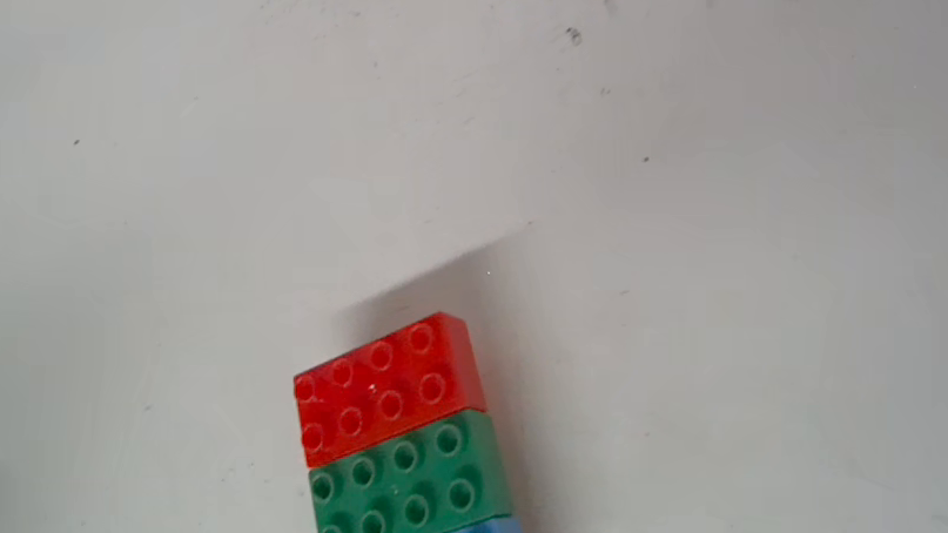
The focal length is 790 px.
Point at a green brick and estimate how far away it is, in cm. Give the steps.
Location: (415, 486)
Edges: (315, 518), (500, 458)
Size in the image = sqrt((500 - 315)^2 + (518 - 458)^2) = 194 px
True size ≈ 6.6 cm
Distance = focal length * true size / size in the image = 790 * 6.6 / 194 = 26.9 cm
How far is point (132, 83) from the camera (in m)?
0.431
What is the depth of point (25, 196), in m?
0.441
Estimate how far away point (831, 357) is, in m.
0.252
